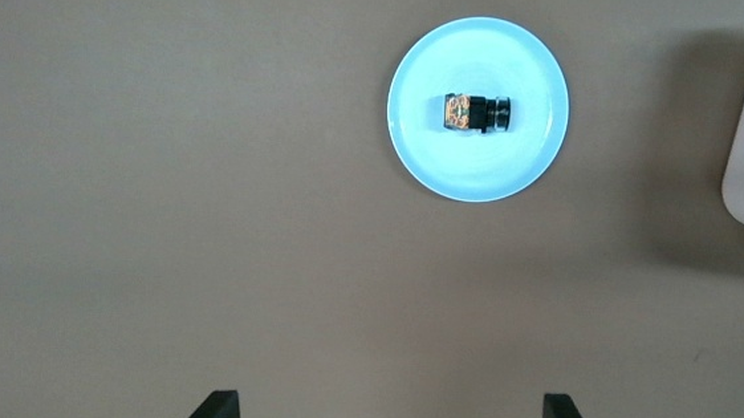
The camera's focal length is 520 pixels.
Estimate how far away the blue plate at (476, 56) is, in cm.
52.6
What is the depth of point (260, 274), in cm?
58.3
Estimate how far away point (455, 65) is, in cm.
53.0
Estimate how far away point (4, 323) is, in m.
0.59
